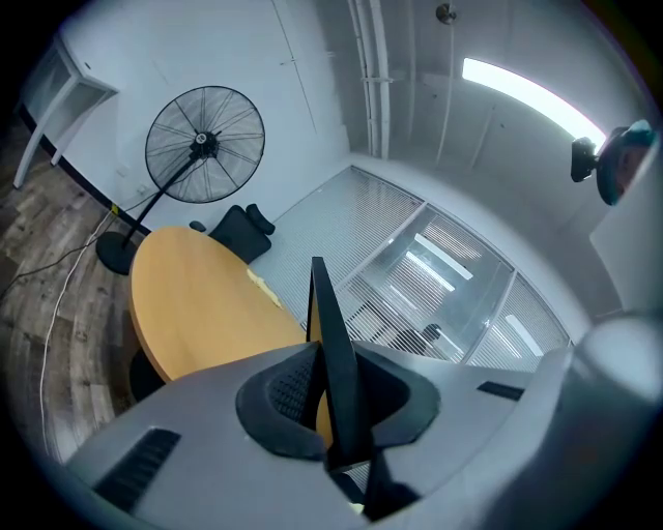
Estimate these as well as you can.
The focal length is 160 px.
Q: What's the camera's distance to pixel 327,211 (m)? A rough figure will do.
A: I'd estimate 1.6 m.
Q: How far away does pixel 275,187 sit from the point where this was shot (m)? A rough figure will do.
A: The camera is 1.6 m from pixel 275,187.
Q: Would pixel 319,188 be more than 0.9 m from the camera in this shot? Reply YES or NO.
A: YES
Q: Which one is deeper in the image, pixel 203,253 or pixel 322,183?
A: Pixel 322,183 sits farther back.
